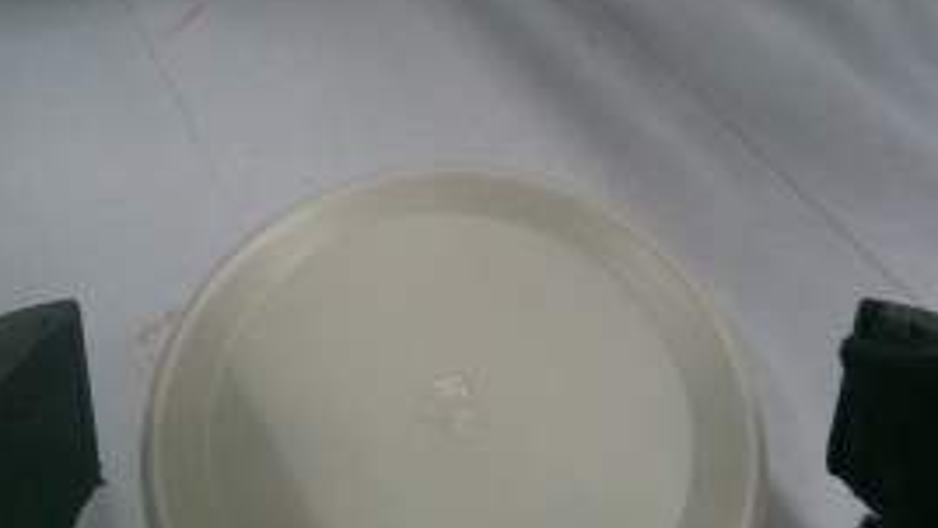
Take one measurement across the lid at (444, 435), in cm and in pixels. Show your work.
True size ≈ 9.0 cm
Opposite edges: (145, 435), (757, 435)
Size in pixels = 757 − 145 = 612 px
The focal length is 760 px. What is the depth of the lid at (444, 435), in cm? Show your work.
Distance = focal length × true size ÷ size in pixels = 760 × 9.0 ÷ 612 = 11.2 cm
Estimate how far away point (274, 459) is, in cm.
11.8
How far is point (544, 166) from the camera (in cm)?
14.5
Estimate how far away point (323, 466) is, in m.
0.117
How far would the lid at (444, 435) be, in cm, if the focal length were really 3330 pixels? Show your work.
Distance = focal length × true size ÷ size in pixels = 3330 × 9.0 ÷ 612 = 49.0 cm
